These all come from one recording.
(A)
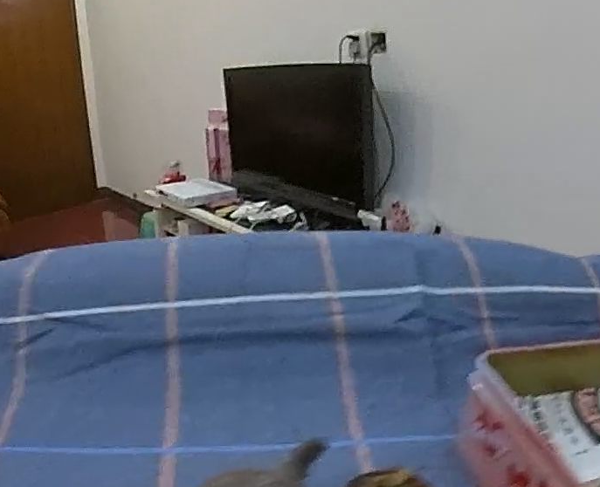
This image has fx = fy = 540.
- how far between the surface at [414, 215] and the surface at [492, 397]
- 4.6 feet
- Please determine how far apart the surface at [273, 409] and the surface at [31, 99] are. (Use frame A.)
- 14.0 feet
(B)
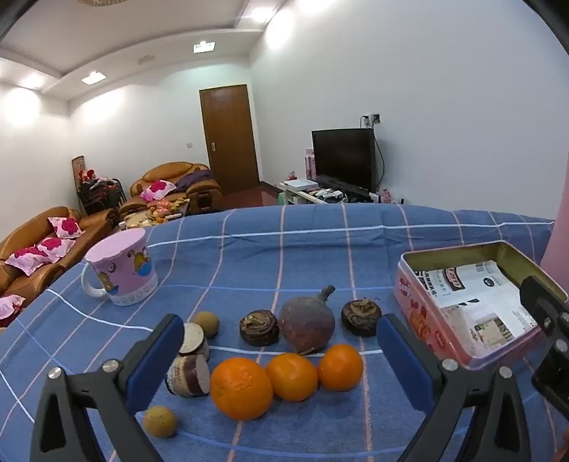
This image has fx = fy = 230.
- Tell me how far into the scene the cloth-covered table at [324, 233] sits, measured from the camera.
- 1.0 feet
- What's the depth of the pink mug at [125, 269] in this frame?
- 0.8 feet
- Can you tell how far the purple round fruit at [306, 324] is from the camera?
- 0.6 feet
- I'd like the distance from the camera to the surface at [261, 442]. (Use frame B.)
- 0.3 feet
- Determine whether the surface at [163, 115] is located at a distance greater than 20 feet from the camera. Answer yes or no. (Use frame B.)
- No
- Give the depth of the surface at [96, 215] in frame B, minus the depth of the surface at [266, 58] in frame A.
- 1.4 feet
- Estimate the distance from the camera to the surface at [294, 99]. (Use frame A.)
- 5.8 feet
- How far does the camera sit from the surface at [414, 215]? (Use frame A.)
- 5.2 feet
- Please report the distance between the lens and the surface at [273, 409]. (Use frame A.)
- 0.8 feet
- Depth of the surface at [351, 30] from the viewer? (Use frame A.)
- 5.6 feet
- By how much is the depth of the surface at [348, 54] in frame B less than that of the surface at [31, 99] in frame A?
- 7.7 feet
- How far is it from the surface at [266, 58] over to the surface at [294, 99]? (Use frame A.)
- 1.5 feet
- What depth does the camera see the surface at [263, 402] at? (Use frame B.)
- 0.4 feet
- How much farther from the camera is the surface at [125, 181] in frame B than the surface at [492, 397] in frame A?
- 10.6 feet
